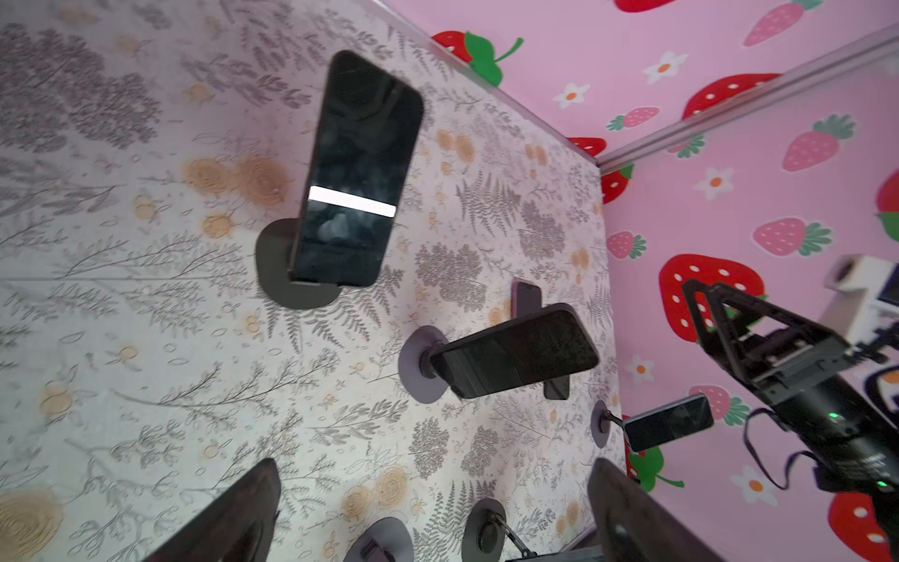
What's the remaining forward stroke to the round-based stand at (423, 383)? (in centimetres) 21.8 cm
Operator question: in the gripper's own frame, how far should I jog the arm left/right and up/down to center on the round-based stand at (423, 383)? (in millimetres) 18 mm to the left, then 166 mm down
